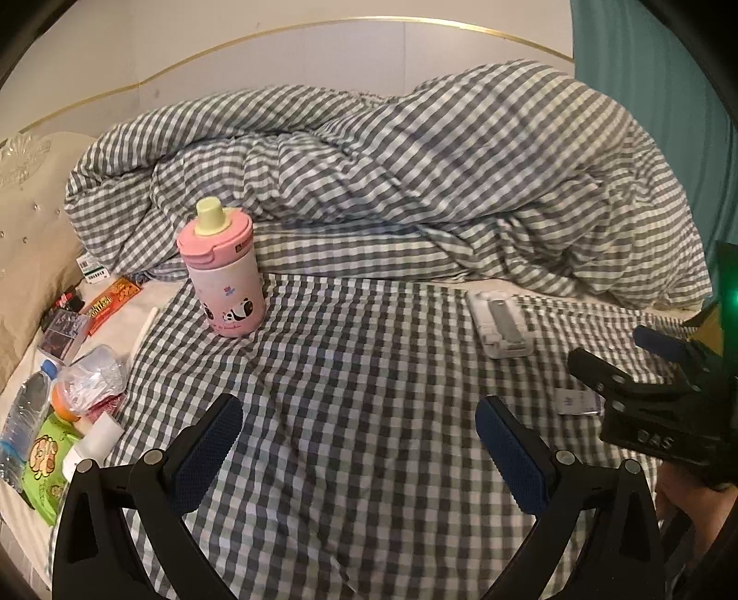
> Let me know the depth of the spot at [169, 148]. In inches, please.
11.8 in
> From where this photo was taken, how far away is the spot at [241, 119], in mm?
313 mm
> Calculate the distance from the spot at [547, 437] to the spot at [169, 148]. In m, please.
0.596 m
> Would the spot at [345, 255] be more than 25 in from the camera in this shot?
no
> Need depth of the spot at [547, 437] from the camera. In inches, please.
8.2 in
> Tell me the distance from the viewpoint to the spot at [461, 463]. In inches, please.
7.9 in
